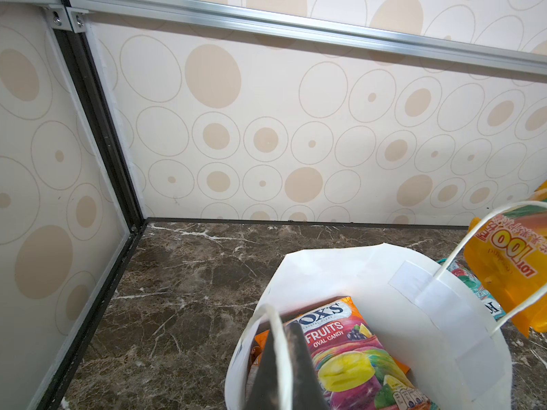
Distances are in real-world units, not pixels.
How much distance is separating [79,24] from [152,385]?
1.747 ft

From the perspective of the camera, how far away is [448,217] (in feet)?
2.368

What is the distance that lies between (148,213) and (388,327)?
60.3 cm

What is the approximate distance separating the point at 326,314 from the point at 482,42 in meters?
0.578

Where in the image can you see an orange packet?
[260,342]

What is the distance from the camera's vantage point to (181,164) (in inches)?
21.83

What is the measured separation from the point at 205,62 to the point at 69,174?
0.304m

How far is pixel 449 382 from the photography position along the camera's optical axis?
0.691ft

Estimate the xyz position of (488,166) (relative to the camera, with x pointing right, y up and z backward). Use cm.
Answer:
(61.0, 10.2, -61.6)

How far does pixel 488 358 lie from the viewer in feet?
0.605

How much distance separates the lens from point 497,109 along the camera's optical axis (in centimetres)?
52.1

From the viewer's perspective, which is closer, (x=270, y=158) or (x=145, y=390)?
(x=145, y=390)

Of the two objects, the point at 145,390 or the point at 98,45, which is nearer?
the point at 145,390

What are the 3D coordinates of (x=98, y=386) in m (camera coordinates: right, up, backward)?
(-0.253, -0.246, -0.343)

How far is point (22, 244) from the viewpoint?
0.337 metres

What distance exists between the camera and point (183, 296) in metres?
0.456

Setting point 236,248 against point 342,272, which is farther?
point 236,248

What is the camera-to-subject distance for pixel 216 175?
1.901 feet
